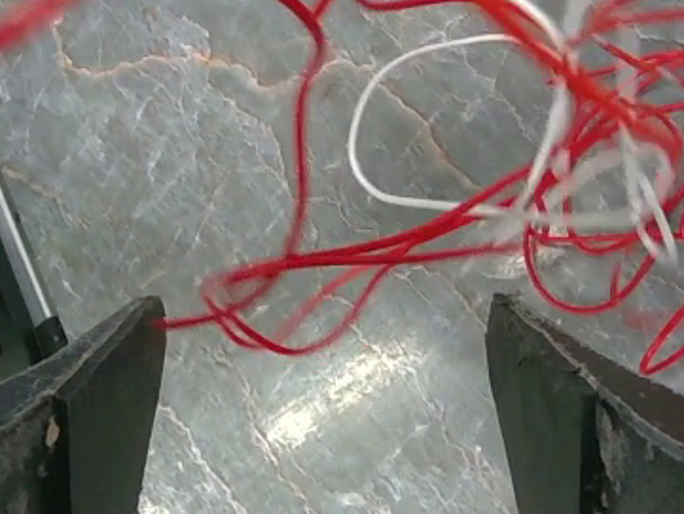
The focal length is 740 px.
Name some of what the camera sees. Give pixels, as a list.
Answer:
- red cable (679, 148)

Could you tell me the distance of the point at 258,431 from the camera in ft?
0.927

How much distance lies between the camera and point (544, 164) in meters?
0.254

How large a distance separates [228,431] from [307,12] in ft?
0.561

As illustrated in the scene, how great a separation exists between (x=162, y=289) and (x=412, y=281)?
0.359 feet

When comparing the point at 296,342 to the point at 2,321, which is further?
the point at 2,321

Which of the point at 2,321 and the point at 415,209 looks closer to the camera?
the point at 415,209

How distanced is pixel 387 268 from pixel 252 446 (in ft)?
0.278

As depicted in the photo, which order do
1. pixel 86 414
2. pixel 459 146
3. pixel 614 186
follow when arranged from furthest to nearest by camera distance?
1. pixel 459 146
2. pixel 614 186
3. pixel 86 414

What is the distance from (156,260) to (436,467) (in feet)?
0.471

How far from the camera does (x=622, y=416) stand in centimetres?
8.7

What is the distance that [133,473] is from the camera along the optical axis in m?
0.128

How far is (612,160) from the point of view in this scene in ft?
0.802

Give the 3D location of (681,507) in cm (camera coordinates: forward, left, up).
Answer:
(7.0, -3.2, -2.3)

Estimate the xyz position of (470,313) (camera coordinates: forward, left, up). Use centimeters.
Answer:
(25.6, -4.4, -1.9)

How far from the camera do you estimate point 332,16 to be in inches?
11.66

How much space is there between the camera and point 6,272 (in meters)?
0.340

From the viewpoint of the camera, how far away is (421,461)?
0.256 m
